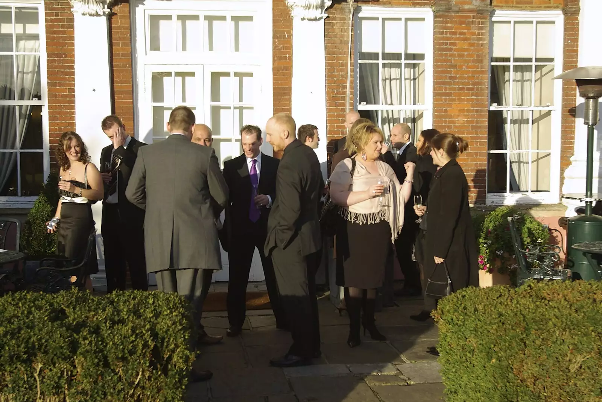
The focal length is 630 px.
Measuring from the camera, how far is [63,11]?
7516mm

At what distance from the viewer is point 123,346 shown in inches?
123

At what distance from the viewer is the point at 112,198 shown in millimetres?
6242

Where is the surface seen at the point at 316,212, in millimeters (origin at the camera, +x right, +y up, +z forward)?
(122, -93, 5062)

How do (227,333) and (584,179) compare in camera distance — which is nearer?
(227,333)

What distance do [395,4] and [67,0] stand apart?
4057 millimetres

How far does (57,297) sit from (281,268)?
187 cm

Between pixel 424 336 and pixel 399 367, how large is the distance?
3.09ft

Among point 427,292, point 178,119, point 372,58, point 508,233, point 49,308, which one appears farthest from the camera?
point 372,58

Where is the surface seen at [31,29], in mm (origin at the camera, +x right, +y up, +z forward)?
(-3284, 2085, 7699)

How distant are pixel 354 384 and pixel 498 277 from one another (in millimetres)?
3386

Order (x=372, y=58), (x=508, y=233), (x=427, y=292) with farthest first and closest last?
(x=372, y=58) → (x=508, y=233) → (x=427, y=292)

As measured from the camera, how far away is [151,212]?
15.0 feet

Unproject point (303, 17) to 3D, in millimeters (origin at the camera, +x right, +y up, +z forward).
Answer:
(30, 2259, 7793)

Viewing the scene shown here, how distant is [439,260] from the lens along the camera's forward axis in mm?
5367

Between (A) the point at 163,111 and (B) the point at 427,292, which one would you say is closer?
(B) the point at 427,292

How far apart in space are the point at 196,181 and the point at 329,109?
3.77 meters

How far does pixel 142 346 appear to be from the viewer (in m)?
3.15

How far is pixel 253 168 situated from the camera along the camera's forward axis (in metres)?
5.92

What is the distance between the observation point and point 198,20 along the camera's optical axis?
7930 millimetres

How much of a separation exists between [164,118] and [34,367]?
5.28 metres

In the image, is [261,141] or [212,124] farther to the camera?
[212,124]

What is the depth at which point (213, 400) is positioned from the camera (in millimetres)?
4301
